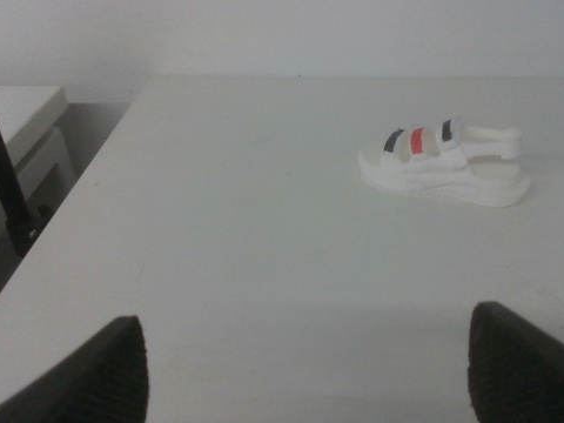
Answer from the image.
Prompt: How far do you reckon the shoe at pixel (444, 165) is from the spot at (436, 370)?
(A) 37.2 centimeters (B) 9.0 centimeters (C) 18.3 centimeters
Response: C

Prompt: How far off is the shoe at pixel (444, 165) from whoever took this picture?
(A) 27.2 centimeters (B) 18.0 centimeters (C) 61.9 centimeters (D) 41.0 centimeters
Response: D

Prompt: I need the actual distance from the spot at (375, 65) to the spot at (307, 112), not the on-screen one.
(A) 4.9 centimeters (B) 11.9 centimeters (C) 18.5 centimeters (D) 7.6 centimeters
Response: B

Prompt: How much distance separates the camera from the spot at (425, 341)?
(A) 18.0 centimeters (B) 29.7 centimeters
Response: B

Prompt: Quick one: depth of the spot at (465, 38)?
(A) 59.1 centimeters (B) 20.9 centimeters (C) 99.6 centimeters (D) 35.1 centimeters
Response: A

